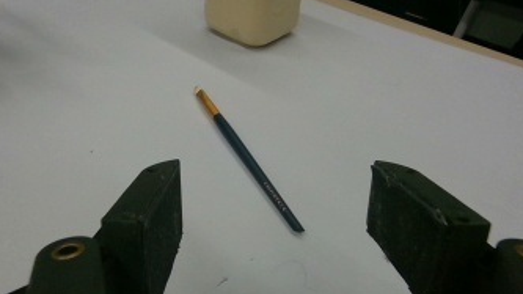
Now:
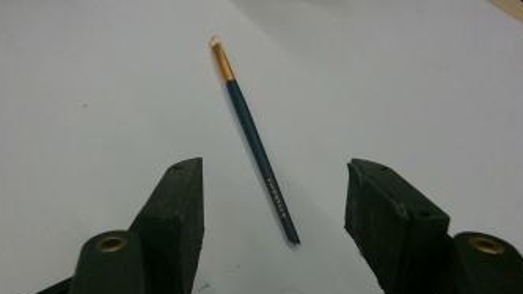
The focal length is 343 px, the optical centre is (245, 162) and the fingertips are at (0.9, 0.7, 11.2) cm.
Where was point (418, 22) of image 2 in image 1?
[369, 56]
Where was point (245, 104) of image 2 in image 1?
[232, 130]
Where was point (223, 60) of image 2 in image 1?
[208, 101]
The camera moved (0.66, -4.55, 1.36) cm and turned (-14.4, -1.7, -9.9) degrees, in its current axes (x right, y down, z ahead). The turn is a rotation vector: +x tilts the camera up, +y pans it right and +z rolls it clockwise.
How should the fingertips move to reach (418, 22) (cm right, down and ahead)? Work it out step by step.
Match in image 1: (369, 56)
Lens distortion: small
Without the rotation = (369, 56) rotated by (14.4, 1.7, 9.9) degrees = (422, -22)
Disparity in y = -22 - 22 = -44 px
Pixels from centre = -22 - 162 = -184 px
Depth = (focal length × move down - pixels from centre × move ahead) / disparity = (343 × (-4.55) - (-184) × 1.36) / (-44) = (-1560.65 - (-250.24)) / (-44) = -1310.41 / (-44) = 29.8 cm
Right of the camera ≈ 15.2 cm
Down from the camera ≈ -12.3 cm
Offset = (right, down, depth) - fingertips = (15.2, -12.3, 29.8) - (0.9, 0.7, 11.2) = (14.3, -13.0, 18.6) cm
Is that point where the fingertips would close? no
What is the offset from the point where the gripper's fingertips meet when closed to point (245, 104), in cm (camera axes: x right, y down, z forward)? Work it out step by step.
Match in image 1: (232, 130)
Lens distortion: small
Without the rotation = (232, 130) rotated by (14.4, 1.7, 9.9) degrees = (256, 38)
Disparity in y = 38 - 104 = -66 px
Pixels from centre = 38 - 162 = -124 px
Depth = (focal length × move down - pixels from centre × move ahead) / disparity = (343 × (-4.55) - (-124) × 1.36) / (-66) = (-1560.65 - (-168.64)) / (-66) = -1392.01 / (-66) = 21.1 cm
Right of the camera = (x - centre x) × depth / focal length = (245 - 245) × 21.1 / 343 = 0.0 cm
Down from the camera = (y - centre y) × depth / focal length = (104 - 162) × 21.1 / 343 = -3.6 cm
Offset = (right, down, depth) - fingertips = (0.0, -3.6, 21.1) - (0.9, 0.7, 11.2) = (-0.9, -4.3, 9.9) cm
Is that point where the fingertips would close? no
